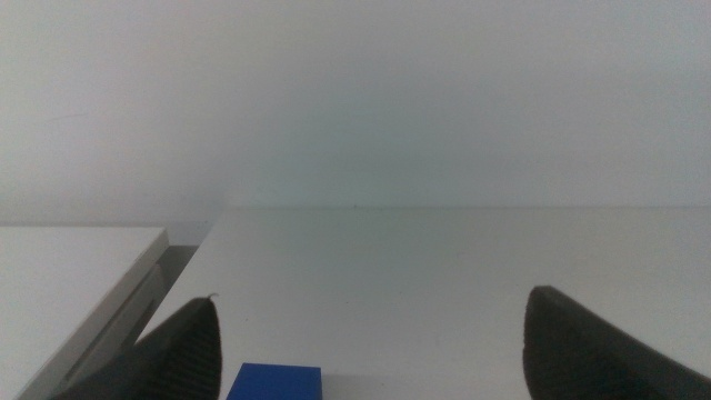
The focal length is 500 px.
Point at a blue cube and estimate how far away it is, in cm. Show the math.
Location: (274, 381)
Edge pixels: (234, 381), (321, 381)
Span in pixels = 321 − 234 = 87 px
True span ≈ 5.3 cm
Distance from the camera = focal length × true span / span in pixels = 500 × 5.3 / 87 = 30.5 cm
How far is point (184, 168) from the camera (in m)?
0.651
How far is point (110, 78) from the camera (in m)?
0.604
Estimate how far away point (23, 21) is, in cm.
57.9
